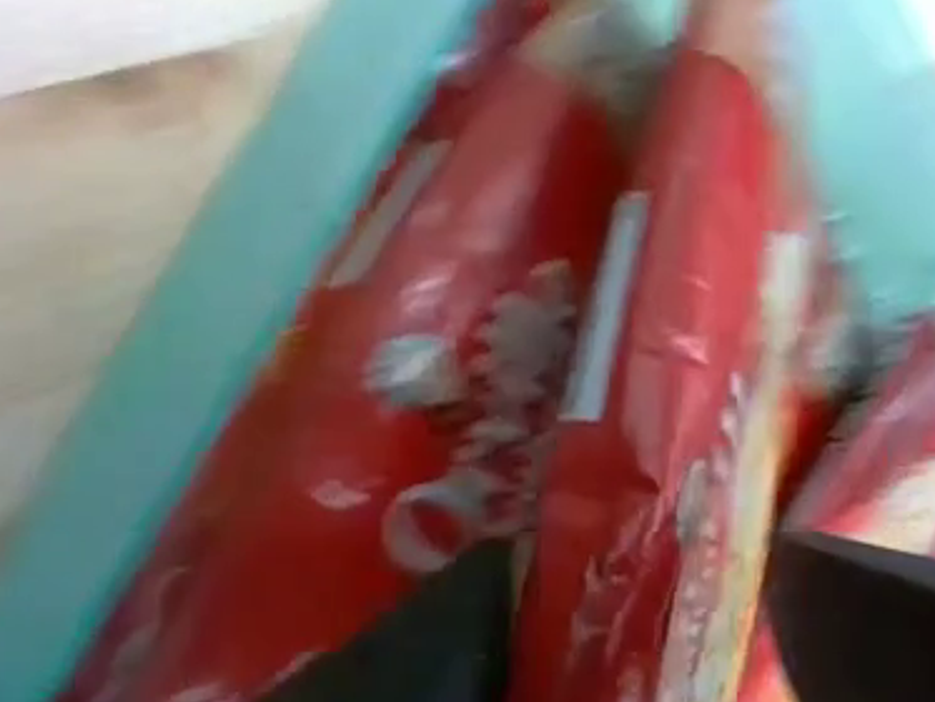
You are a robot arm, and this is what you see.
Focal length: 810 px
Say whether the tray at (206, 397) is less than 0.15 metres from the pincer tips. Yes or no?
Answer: Yes
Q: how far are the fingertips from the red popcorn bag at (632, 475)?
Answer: About 2.7 centimetres
